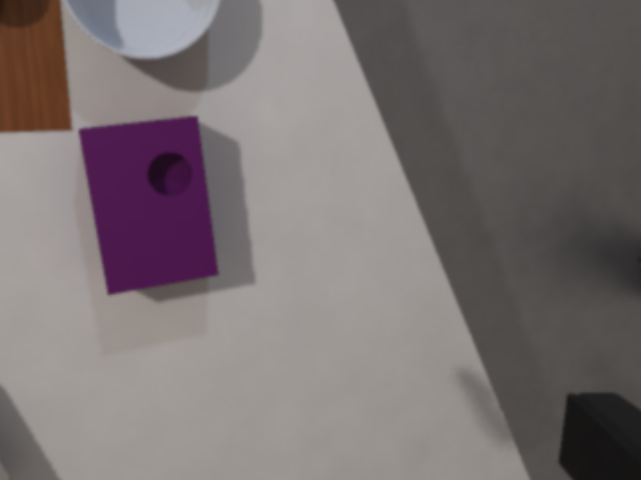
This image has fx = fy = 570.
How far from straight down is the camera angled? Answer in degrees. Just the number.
24
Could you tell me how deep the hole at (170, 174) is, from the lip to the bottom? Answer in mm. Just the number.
16
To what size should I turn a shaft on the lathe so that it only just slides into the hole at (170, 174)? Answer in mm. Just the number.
30
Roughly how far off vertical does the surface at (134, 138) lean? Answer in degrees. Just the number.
90
